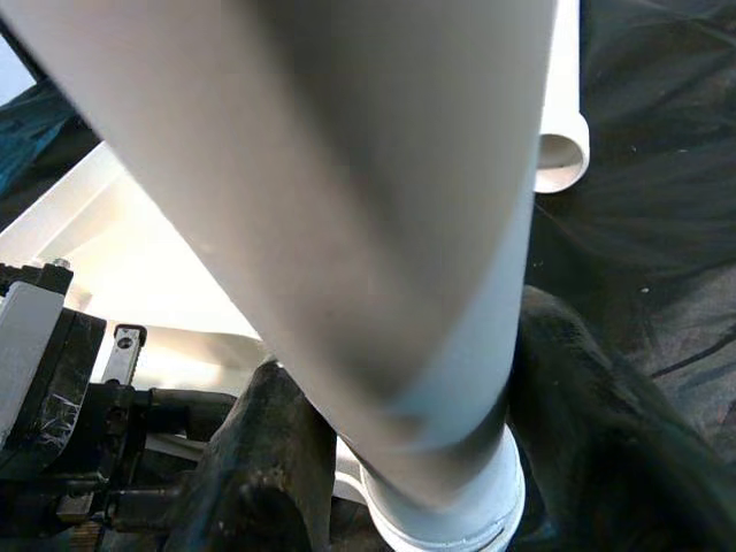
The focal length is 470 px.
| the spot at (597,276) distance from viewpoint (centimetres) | 27.9 |
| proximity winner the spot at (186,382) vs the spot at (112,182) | spot at (186,382) |
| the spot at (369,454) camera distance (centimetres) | 7.0 |
